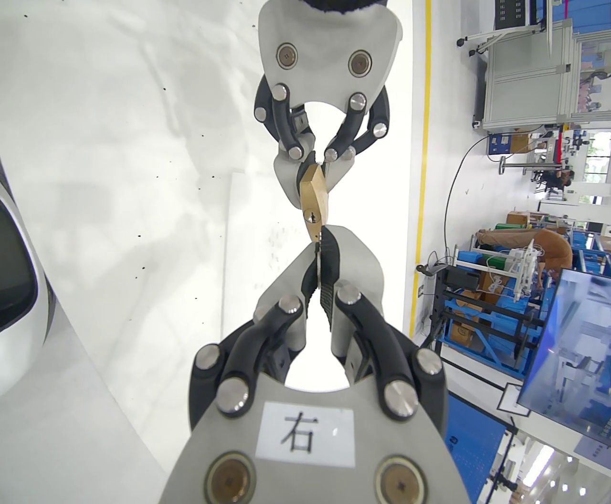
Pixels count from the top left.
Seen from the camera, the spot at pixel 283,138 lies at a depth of 156 mm.
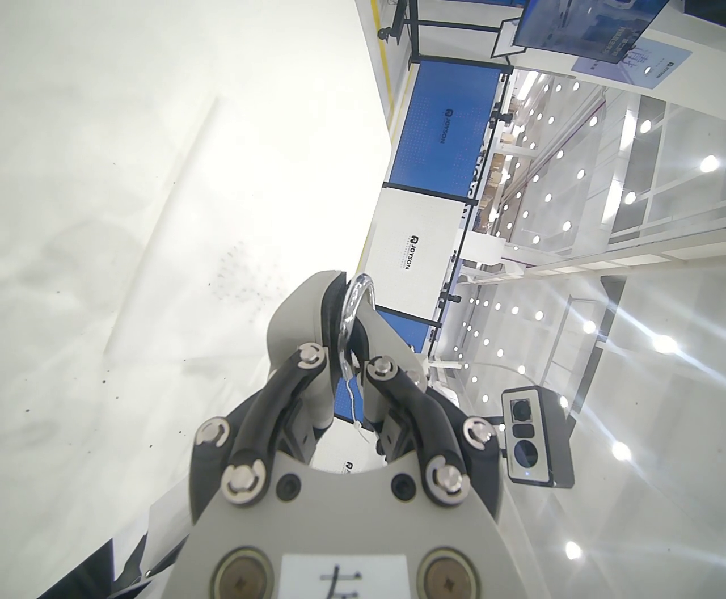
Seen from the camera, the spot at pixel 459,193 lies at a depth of 3048 mm.
